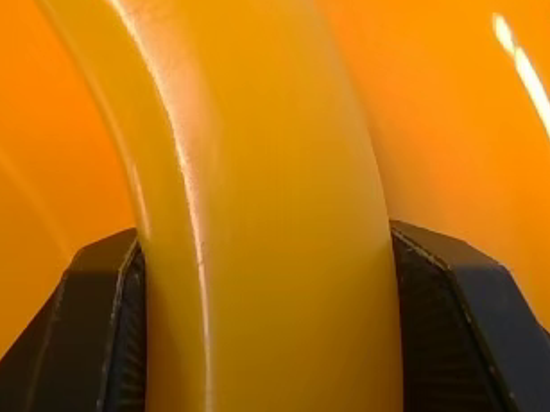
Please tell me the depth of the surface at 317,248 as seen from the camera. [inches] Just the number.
3.2
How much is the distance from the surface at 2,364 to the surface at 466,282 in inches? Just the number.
1.9
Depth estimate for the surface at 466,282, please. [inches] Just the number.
3.0
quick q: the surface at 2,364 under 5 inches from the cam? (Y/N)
Y
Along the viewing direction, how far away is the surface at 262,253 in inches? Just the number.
3.1
